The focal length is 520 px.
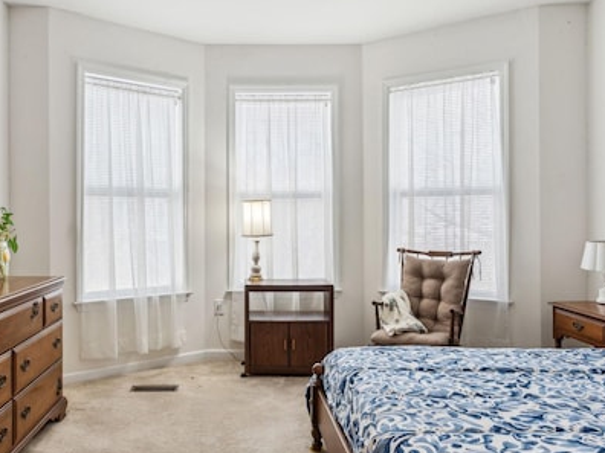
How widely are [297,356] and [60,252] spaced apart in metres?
2.07

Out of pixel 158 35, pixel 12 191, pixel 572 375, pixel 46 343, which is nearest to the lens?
pixel 572 375

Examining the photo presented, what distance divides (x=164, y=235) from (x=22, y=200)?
117cm

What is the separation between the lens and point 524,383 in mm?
2241

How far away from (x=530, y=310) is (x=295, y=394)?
1.97m

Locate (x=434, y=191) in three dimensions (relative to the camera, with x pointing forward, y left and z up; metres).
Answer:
(4.61, -1.09, 0.29)

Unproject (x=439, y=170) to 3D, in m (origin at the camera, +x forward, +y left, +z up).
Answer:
(4.60, -1.13, 0.47)

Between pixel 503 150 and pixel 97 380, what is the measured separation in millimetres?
3715

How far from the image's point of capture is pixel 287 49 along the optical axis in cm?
482

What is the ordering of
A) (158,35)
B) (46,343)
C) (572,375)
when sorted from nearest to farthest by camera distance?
(572,375) → (46,343) → (158,35)

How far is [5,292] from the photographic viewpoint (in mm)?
2432

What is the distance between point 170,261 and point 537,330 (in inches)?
118

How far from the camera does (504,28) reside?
4417 mm

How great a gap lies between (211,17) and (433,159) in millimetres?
2168

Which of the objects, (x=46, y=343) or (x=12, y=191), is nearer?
(x=46, y=343)

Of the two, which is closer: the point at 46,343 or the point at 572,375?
the point at 572,375

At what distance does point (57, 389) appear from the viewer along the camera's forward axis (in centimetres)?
302

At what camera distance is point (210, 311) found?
468cm

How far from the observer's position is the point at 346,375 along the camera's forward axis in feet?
7.89

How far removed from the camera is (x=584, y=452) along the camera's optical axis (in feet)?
5.06

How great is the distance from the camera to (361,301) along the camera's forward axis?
15.9 ft

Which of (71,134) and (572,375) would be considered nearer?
(572,375)

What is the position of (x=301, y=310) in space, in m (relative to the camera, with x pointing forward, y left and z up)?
(4.69, 0.02, -0.76)
